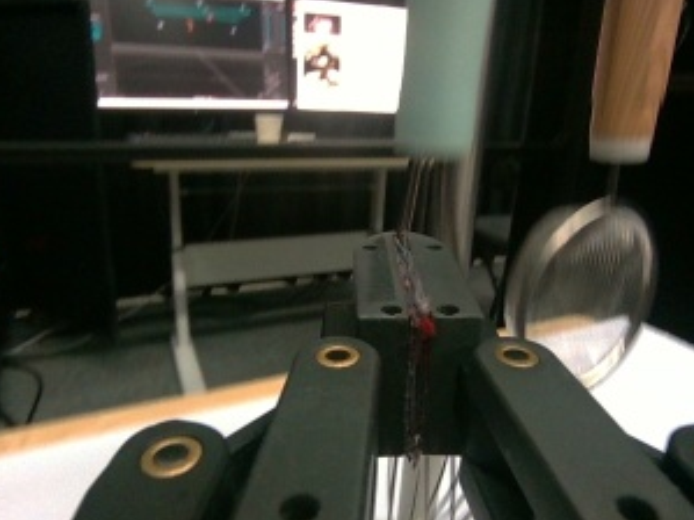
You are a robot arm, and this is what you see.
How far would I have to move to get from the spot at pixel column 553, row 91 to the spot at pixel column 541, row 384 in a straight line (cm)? around 160.4 cm
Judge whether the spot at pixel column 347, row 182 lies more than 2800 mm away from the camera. no
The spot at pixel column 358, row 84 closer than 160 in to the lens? yes
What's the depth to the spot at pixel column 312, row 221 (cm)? around 205.7 cm
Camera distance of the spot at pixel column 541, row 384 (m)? around 0.068 m
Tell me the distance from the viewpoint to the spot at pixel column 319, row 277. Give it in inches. around 73.8 in
